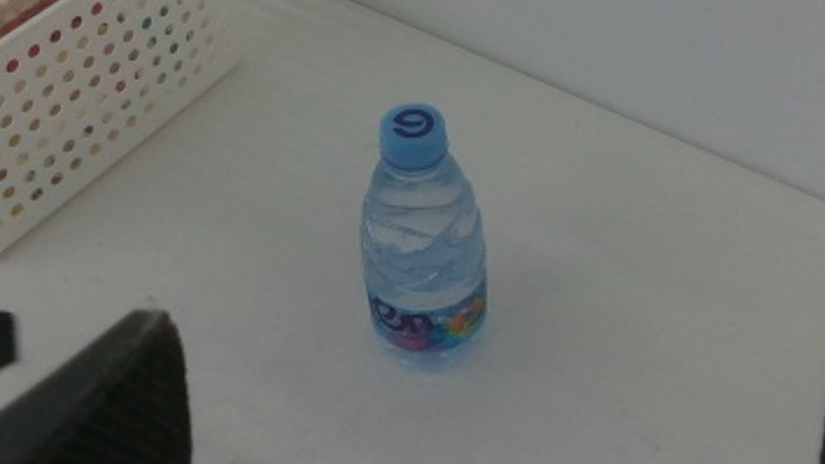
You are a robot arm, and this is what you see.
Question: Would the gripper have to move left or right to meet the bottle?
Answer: Left.

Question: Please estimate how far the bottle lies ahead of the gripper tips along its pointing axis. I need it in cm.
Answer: 35 cm.

